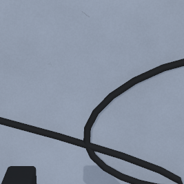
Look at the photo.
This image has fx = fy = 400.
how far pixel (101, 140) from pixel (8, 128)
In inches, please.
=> Approximately 1.7 inches.
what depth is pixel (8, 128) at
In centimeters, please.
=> Approximately 18.5 centimeters.
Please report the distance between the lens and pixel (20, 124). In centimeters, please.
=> Approximately 18.1 centimeters.
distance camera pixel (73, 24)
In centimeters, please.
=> Approximately 17.2 centimeters.
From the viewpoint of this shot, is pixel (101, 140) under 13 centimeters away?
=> No.
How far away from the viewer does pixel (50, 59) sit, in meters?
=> Approximately 0.176 meters.
